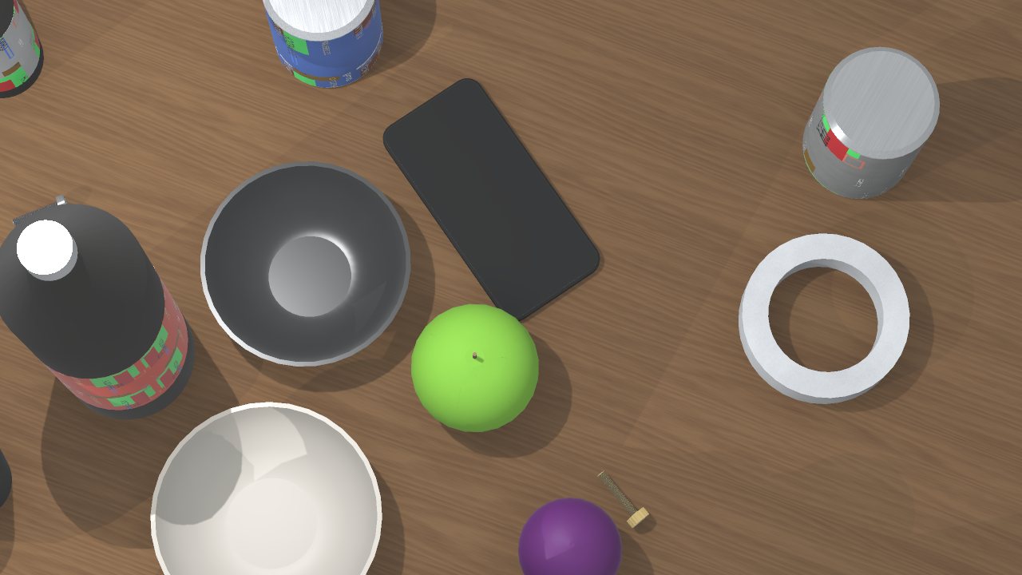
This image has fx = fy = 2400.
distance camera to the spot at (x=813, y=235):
1.59 m
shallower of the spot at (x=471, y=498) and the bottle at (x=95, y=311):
the bottle at (x=95, y=311)
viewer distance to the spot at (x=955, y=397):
1.59 m
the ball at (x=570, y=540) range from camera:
1.50 m
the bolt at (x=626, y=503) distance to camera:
1.57 m
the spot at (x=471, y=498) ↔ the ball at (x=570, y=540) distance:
0.10 m
